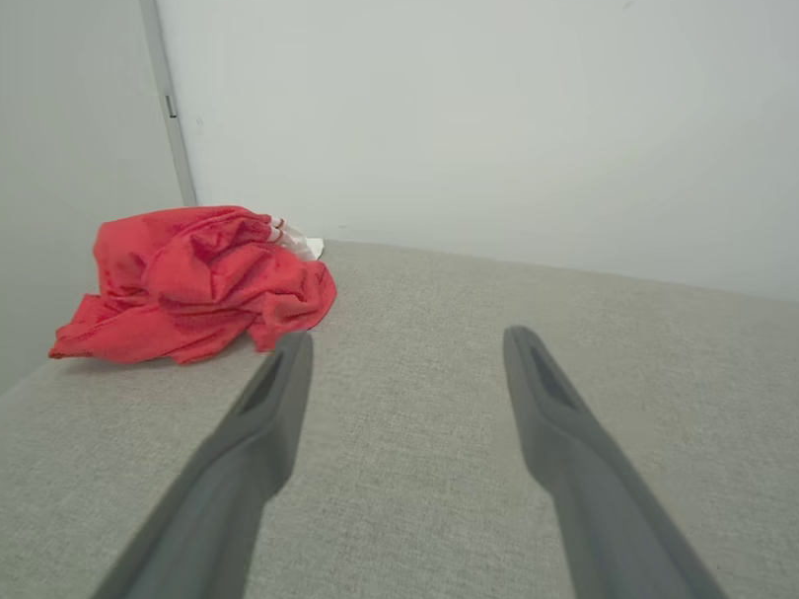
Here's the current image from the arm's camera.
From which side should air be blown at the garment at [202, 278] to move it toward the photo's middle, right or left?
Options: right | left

left

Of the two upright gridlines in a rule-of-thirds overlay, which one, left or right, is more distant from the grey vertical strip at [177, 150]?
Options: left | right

right

